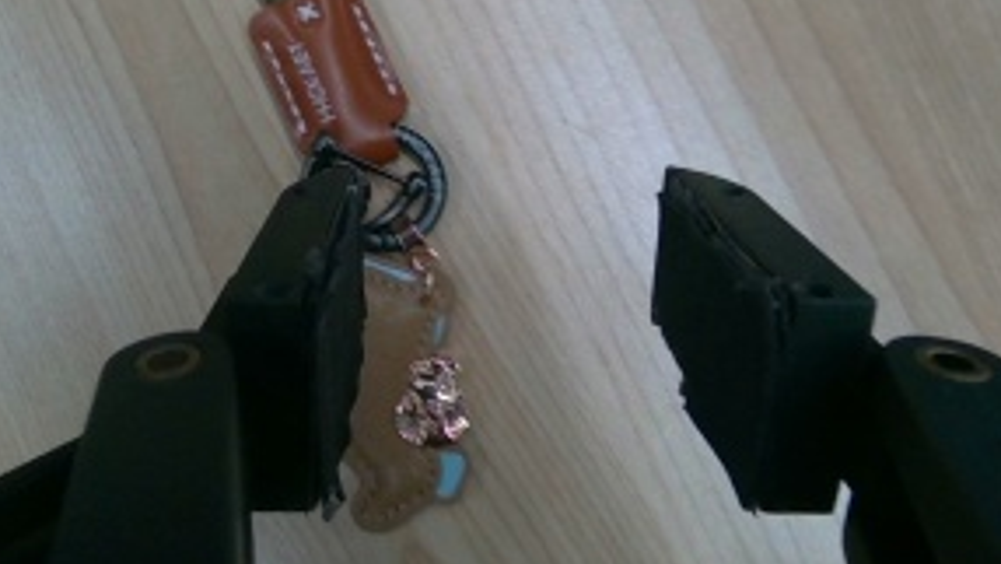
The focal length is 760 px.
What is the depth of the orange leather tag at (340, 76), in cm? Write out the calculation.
Physical span ≈ 2.4 cm
Opposite edges: (281, 104), (386, 56)
Apparent span = √((386 − 281)² + (104 − 56)²) = 115 px
Distance from the camera = focal length × physical span ÷ apparent span = 760 × 2.4 ÷ 115 = 15.9 cm
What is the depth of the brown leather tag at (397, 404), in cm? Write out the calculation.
Physical span ≈ 5.6 cm
Opposite edges: (392, 528), (403, 265)
Apparent span = √((403 − 392)² + (528 − 265)²) = 263 px
Distance from the camera = focal length × physical span ÷ apparent span = 760 × 5.6 ÷ 263 = 16.2 cm
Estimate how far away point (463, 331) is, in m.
0.167
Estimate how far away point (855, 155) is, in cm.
16.8
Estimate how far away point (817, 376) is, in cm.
7.1
